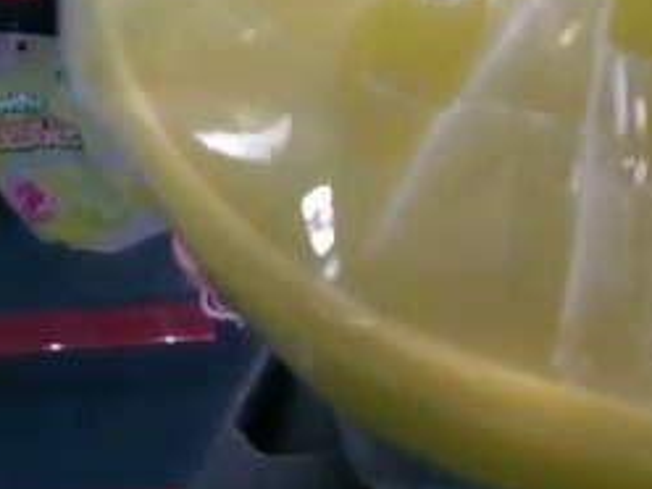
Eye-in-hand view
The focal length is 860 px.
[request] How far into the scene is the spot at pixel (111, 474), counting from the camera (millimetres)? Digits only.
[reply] 1100
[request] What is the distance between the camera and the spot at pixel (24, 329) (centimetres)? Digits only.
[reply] 79.0
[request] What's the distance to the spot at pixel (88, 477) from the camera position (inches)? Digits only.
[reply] 43.4
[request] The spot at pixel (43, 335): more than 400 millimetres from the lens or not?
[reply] Yep
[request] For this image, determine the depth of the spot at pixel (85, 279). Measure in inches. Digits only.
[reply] 31.1
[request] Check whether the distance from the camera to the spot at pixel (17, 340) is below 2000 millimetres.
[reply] Yep
